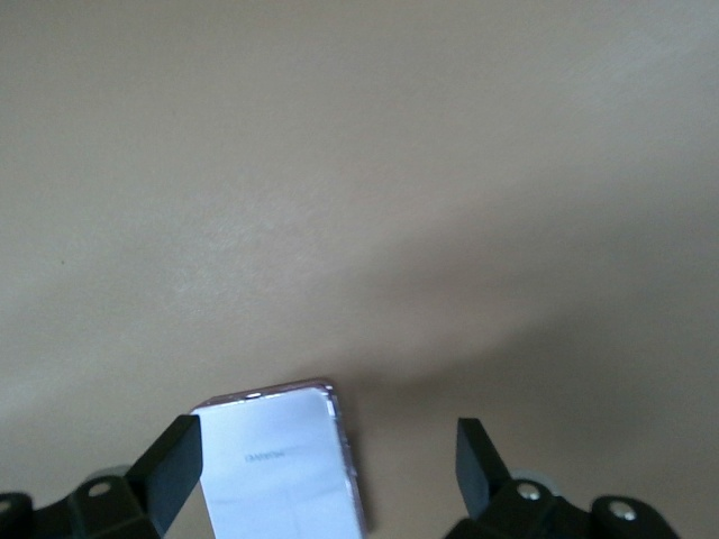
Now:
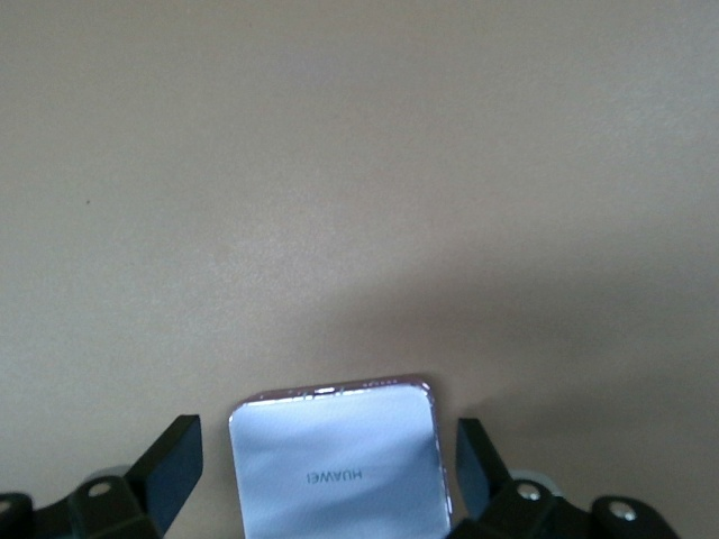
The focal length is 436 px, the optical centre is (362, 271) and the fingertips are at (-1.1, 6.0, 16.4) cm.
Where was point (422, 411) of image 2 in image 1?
[322, 407]
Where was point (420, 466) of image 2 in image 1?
[324, 446]
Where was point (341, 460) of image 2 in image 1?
[268, 444]
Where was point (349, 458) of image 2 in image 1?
[273, 443]
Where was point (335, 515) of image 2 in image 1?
[267, 484]
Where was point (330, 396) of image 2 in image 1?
[257, 400]
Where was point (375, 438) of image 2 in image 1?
[290, 427]
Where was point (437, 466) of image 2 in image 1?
[336, 445]
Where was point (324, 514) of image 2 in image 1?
[258, 486]
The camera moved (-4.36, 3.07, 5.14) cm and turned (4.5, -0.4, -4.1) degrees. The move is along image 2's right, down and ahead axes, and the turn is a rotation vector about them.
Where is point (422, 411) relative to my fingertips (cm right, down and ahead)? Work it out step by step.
In image 1: (322, 407)
Lens distortion: small
With the camera's turn undone = (322, 407) rotated by (-4.5, 0.4, 4.1) degrees = (313, 442)
Parallax in x = 313 - 422 = -109 px
Pixels from centre = 313 - 362 = -49 px
Depth = (focal length * move right - pixels from centre * move ahead) / parallax = (436 * (-4.36) - (-49) * 5.14) / (-109) = (-1900.96 - (-251.86)) / (-109) = -1649.1 / (-109) = 15.1 cm
Right of the camera = (x - centre x) * depth / focal length = (422 - 362) * 15.1 / 436 = 2.1 cm
Down from the camera = (y - centre y) * depth / focal length = (411 - 271) * 15.1 / 436 = 4.8 cm
From the fingertips = (right, down, depth) - fingertips = (2.1, 4.8, 15.1) - (-1.1, 6.0, 16.4) = (3.2, -1.2, -1.3) cm
Between the fingers? maybe
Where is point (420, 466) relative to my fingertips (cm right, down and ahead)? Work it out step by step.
In image 1: (324, 446)
Lens distortion: small
With the camera's turn undone = (324, 446) rotated by (-4.5, 0.4, 4.1) degrees = (312, 484)
Parallax in x = 312 - 420 = -108 px
Pixels from centre = 312 - 362 = -50 px
Depth = (focal length * move right - pixels from centre * move ahead) / parallax = (436 * (-4.36) - (-50) * 5.14) / (-108) = (-1900.96 - (-257)) / (-108) = -1643.96 / (-108) = 15.2 cm
Right of the camera = (x - centre x) * depth / focal length = (420 - 362) * 15.2 / 436 = 2.0 cm
Down from the camera = (y - centre y) * depth / focal length = (466 - 271) * 15.2 / 436 = 6.8 cm
From the fingertips = (right, down, depth) - fingertips = (2.0, 6.8, 15.2) - (-1.1, 6.0, 16.4) = (3.1, 0.8, -1.2) cm
Between the fingers? maybe
